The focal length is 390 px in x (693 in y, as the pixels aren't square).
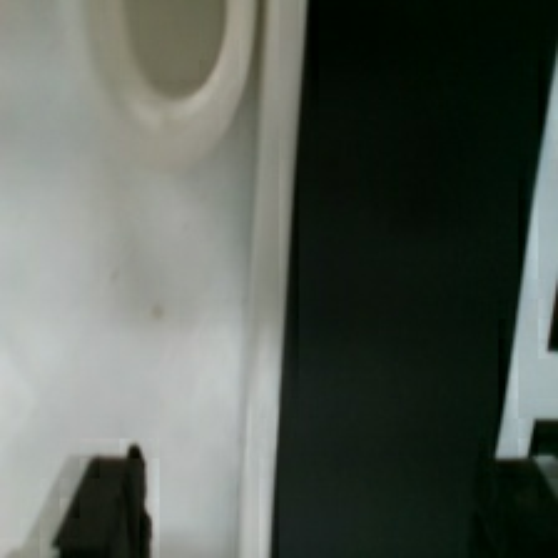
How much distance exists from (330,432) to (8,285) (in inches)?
3.36

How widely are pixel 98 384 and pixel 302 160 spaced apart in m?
0.066

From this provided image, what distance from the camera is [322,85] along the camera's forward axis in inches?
3.88

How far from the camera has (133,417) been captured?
0.365 ft

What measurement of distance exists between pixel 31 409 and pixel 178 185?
0.055 m

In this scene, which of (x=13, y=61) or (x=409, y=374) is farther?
(x=409, y=374)

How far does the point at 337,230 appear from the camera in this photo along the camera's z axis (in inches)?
4.15

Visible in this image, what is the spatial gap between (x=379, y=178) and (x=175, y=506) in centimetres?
8.0

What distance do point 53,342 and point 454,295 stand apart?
4.34 inches

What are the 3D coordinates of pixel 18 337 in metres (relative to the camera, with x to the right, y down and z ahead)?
(-0.070, 0.009, 0.104)

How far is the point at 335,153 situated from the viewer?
10.2 cm

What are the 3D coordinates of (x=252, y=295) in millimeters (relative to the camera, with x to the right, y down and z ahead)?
(-8, 3, 107)

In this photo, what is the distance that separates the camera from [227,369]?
111mm

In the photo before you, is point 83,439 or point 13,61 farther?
point 83,439

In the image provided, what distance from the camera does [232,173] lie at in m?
0.101

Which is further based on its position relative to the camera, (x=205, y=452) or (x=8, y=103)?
(x=205, y=452)

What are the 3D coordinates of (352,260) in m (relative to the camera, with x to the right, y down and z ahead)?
(0.019, -0.002, 0.107)

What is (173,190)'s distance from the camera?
3.94 inches

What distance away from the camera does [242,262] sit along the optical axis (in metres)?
0.105

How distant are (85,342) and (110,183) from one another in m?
0.026

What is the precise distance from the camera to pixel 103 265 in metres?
0.102
